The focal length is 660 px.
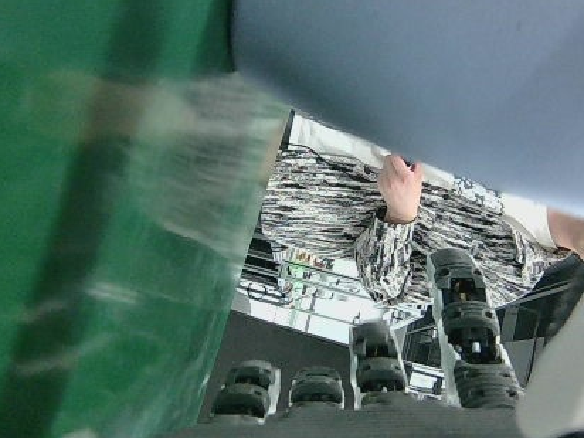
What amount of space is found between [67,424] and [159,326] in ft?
0.21

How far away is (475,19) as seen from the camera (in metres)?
0.12

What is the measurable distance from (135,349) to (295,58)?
0.247 ft

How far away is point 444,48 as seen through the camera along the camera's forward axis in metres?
0.13

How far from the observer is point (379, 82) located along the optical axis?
0.459 ft

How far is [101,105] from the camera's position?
9.6cm

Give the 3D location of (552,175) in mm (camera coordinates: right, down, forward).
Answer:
(56, -10, 139)

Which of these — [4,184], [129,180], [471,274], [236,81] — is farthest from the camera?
[471,274]

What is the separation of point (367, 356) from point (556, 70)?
140mm

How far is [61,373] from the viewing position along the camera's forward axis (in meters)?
0.11

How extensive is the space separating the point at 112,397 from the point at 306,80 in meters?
0.08

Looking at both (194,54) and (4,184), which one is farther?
(194,54)

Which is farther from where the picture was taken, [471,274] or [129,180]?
[471,274]

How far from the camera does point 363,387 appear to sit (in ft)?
0.76

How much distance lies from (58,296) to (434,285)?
5.85 inches

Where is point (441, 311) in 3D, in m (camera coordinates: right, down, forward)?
(0.049, 0.030, 0.212)

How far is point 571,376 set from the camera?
2.75 inches

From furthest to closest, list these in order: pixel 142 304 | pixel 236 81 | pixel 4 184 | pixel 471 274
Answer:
pixel 471 274, pixel 236 81, pixel 142 304, pixel 4 184

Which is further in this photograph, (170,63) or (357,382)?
(357,382)

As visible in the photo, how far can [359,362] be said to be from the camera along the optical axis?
0.770ft

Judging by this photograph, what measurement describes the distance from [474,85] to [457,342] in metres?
0.10

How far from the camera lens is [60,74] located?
8.2cm

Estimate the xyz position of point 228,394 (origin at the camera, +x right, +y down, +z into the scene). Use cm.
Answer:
(-1.9, 5.4, 20.4)
